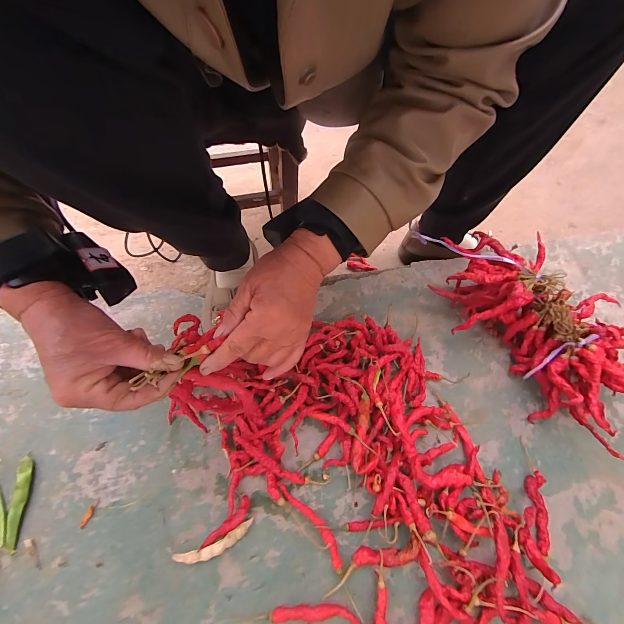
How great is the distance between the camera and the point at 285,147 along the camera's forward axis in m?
0.524

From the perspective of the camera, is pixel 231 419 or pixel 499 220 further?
pixel 499 220

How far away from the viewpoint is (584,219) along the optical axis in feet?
2.309

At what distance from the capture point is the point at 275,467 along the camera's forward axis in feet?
1.120

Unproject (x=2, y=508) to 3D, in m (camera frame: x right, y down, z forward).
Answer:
(-0.354, 0.225, 0.334)

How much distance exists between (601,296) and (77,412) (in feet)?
2.290

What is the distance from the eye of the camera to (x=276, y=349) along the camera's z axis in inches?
10.06

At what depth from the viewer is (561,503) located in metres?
0.337

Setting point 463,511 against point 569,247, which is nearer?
point 463,511

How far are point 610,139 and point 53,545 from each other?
145.7 cm

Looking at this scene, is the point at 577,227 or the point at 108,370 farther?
the point at 577,227

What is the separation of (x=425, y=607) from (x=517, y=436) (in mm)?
213

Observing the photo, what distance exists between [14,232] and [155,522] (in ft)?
1.041

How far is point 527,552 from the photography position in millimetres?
303

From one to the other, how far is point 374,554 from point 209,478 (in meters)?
0.196

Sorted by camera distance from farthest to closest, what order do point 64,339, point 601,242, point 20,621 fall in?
1. point 601,242
2. point 20,621
3. point 64,339

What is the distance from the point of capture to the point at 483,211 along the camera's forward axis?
48.7 centimetres

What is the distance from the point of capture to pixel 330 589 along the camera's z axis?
0.297 m

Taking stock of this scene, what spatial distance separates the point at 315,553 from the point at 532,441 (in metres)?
0.289

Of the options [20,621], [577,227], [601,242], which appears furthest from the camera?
[577,227]

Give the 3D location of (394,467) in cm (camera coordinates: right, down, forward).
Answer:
(9.0, 17.0, 32.6)

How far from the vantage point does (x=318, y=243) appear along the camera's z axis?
0.258m

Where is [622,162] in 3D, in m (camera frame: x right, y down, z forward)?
(0.826, -0.396, 0.811)
